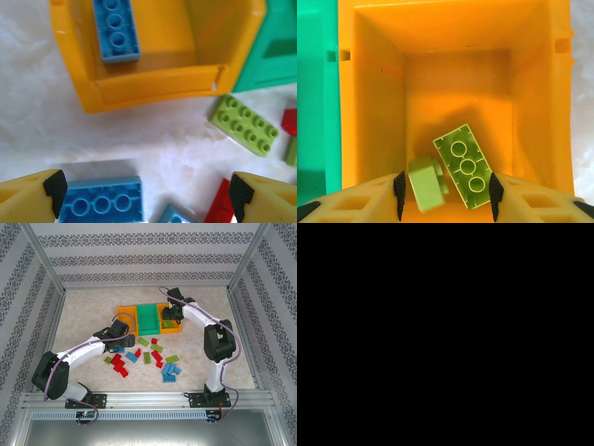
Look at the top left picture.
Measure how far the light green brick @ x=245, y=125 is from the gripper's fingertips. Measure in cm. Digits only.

12.5

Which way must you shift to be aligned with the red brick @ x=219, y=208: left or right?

right

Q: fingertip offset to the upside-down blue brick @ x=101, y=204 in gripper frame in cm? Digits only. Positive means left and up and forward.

(3.5, -5.6, 2.7)

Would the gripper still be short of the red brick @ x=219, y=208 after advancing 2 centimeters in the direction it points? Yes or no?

Yes.

